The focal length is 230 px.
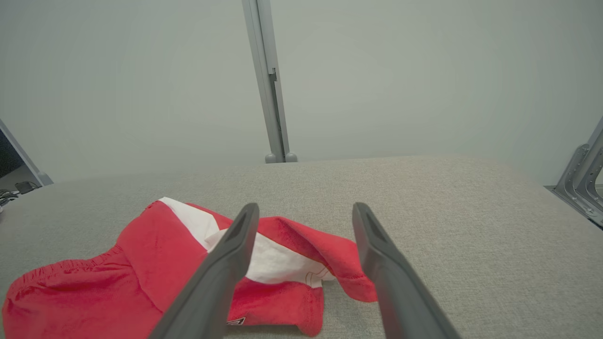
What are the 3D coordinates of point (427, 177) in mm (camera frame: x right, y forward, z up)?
(207, 376, 18)

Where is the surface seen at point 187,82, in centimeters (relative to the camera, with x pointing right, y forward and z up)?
(-33.7, 68.9, 31.9)

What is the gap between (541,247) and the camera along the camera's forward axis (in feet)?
0.794

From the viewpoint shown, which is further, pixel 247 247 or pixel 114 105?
pixel 114 105

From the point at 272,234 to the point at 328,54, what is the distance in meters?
0.595

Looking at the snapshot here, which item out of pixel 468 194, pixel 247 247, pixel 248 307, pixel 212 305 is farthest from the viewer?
pixel 468 194

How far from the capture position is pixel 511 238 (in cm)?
25.5

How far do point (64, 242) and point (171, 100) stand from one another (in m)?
0.544

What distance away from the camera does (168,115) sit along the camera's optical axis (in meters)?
0.750

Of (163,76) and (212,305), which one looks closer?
(212,305)

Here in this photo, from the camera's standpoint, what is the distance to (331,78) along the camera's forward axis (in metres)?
0.653

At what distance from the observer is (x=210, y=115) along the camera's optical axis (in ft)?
2.439

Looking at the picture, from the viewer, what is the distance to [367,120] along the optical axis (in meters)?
0.714

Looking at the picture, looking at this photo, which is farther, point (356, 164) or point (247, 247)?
point (356, 164)

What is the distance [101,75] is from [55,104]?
0.229m

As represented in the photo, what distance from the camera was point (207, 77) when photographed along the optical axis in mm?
678

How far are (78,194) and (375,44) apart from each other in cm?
75.7

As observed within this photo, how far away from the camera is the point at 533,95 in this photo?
2.048ft

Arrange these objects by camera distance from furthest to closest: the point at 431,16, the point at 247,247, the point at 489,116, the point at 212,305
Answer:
the point at 489,116
the point at 431,16
the point at 247,247
the point at 212,305

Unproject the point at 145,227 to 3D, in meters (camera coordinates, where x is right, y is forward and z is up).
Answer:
(-0.169, 0.252, -0.042)

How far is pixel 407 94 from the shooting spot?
2.165ft

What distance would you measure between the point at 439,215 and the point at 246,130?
2.078 feet

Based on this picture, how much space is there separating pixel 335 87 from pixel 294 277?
23.77 inches
